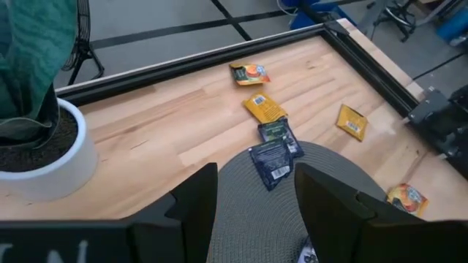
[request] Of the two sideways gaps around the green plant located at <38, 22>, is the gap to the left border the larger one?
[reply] no
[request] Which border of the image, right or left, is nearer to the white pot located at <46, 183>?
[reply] left
